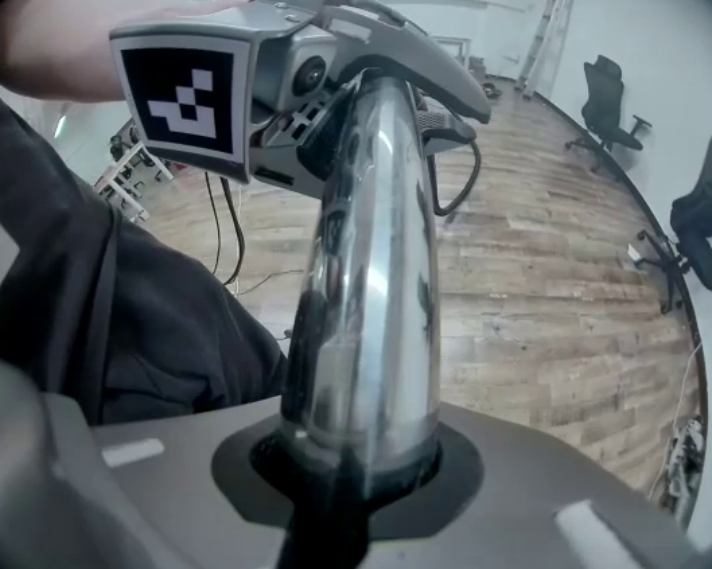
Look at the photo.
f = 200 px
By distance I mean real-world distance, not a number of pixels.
- Estimate the distance that separates point (272, 232) and point (380, 237). Round it.
- 50 inches
- Of the two, point (380, 237) and point (478, 328), which one is farther back?
- point (478, 328)
- Which is more close to camera, point (505, 206) or point (186, 213)?
- point (505, 206)
- What is the true 3D distance from point (283, 253) to point (478, 328)? Round it.
- 41 inches
- depth from camera for point (456, 184)
Round it.
- 45 inches
